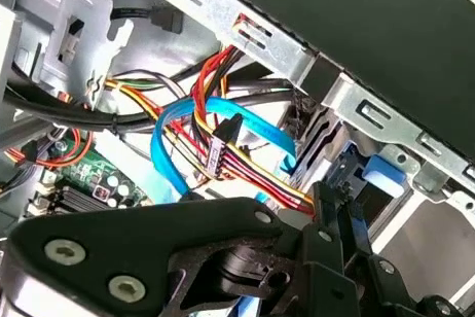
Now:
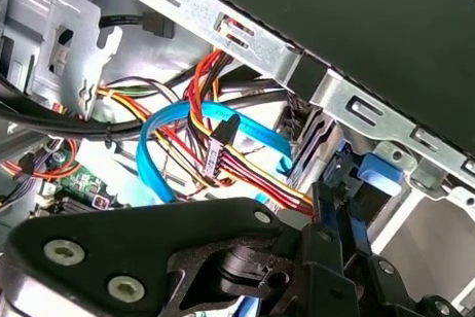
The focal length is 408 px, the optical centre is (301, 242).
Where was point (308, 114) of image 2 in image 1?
[312, 114]
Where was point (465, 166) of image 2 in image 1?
[466, 171]
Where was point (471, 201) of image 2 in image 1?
[470, 205]
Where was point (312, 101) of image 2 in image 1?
[323, 103]
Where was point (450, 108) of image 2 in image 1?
[455, 115]
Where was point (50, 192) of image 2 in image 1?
[51, 181]
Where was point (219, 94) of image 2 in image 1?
[227, 91]
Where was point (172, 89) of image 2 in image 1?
[178, 83]
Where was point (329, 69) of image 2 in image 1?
[342, 73]
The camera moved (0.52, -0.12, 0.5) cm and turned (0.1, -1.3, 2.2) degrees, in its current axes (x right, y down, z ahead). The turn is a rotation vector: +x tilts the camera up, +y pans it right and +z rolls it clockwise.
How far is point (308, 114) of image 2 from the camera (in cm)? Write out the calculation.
Match in image 1: (312, 114)
Lens distortion: small
Corrected for the turn = (312, 114) rotated by (-0.1, 1.3, -2.2) degrees = (316, 114)
Disparity in x = 316 − 308 = 8 px, too small to triangulate
Estimated depth ≈ 26.5 cm
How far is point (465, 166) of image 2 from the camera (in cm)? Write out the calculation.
Match in image 1: (466, 171)
Lens distortion: small
Corrected for the turn = (466, 171) rotated by (-0.1, 1.3, -2.2) degrees = (474, 165)
Disparity in x = 474 − 465 = 9 px, too small to triangulate
Estimated depth ≈ 14.2 cm
